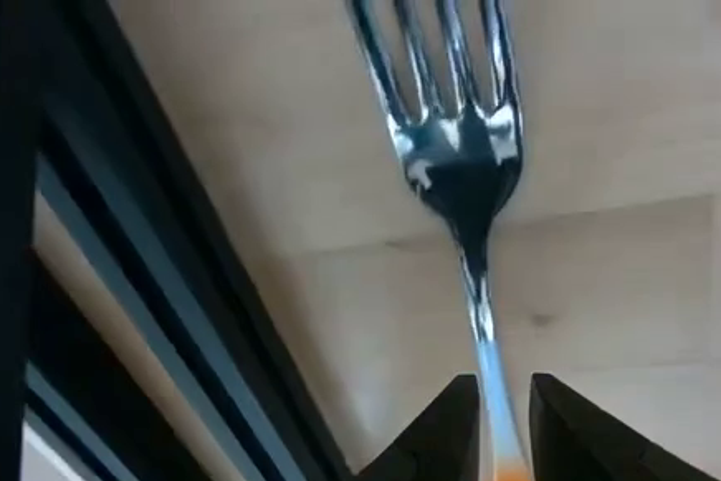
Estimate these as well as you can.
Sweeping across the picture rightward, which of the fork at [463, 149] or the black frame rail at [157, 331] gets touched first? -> the black frame rail
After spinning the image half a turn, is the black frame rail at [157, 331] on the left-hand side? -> no
